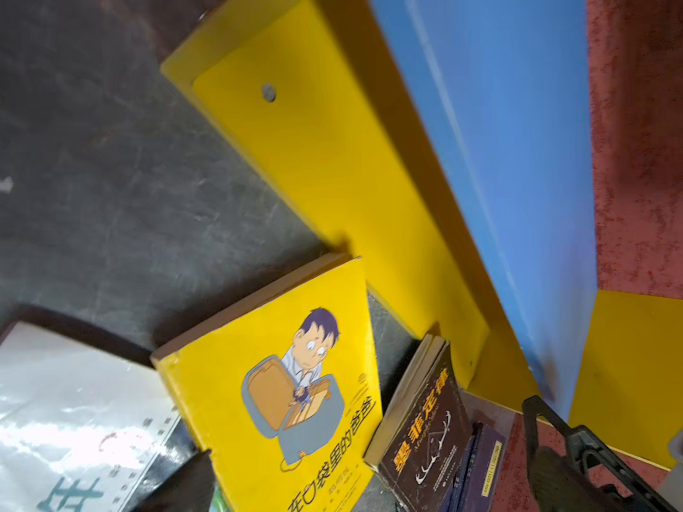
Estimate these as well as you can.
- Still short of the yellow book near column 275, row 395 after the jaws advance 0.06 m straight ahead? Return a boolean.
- true
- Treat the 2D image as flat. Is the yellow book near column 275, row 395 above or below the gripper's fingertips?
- above
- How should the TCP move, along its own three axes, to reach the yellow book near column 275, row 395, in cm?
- 6.5 cm to the left / 7.4 cm down / 10.4 cm forward
